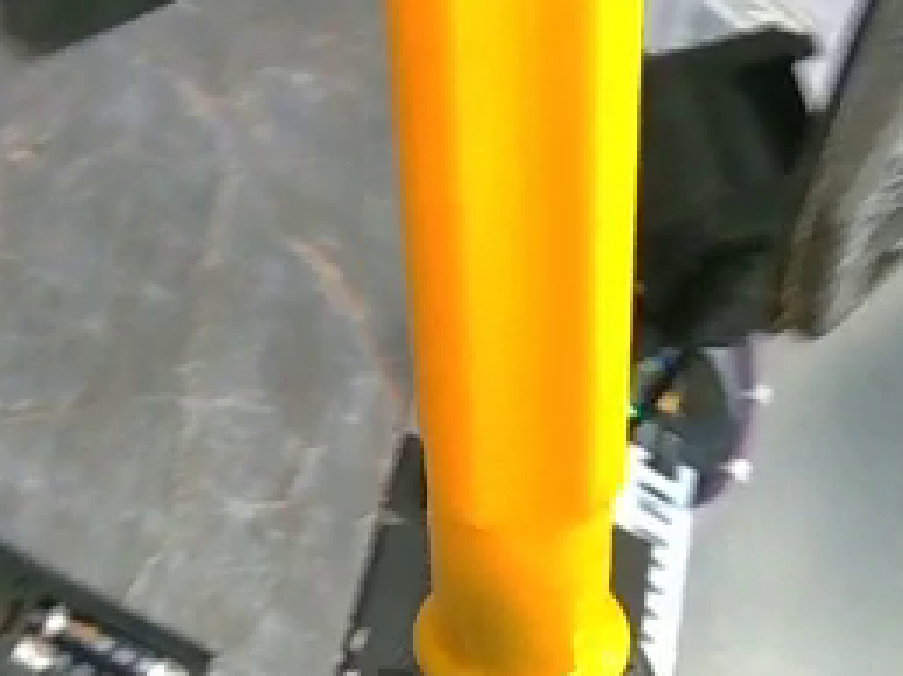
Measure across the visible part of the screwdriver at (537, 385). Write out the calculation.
Actual span ≈ 1.5 cm
Edge pixels: (418, 385), (628, 385)
Span in pixels = 628 − 418 = 210 px
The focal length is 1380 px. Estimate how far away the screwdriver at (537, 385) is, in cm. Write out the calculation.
Distance from the camera = focal length × actual span ÷ span in pixels = 1380 × 1.5 ÷ 210 = 9.9 cm
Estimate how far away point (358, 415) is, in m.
0.47
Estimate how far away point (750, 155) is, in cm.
43.2
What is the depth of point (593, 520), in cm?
11.0
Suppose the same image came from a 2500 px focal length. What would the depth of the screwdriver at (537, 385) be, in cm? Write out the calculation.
Distance from the camera = focal length × actual span ÷ span in pixels = 2500 × 1.5 ÷ 210 = 17.9 cm
